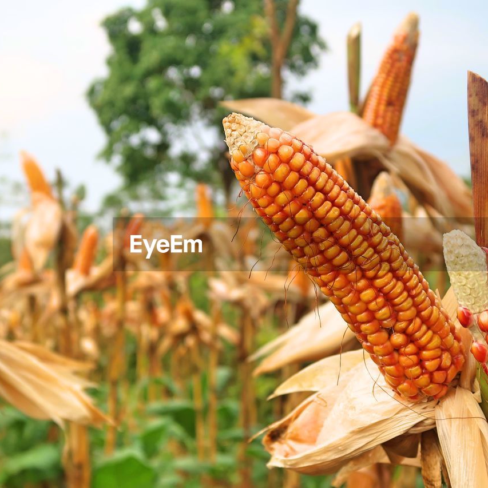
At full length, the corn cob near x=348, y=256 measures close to 16.7 centimeters.
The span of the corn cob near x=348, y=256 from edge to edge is 4.3 centimeters.
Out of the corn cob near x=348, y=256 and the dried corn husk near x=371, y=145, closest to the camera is the corn cob.
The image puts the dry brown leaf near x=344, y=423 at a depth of 48.7 centimeters.
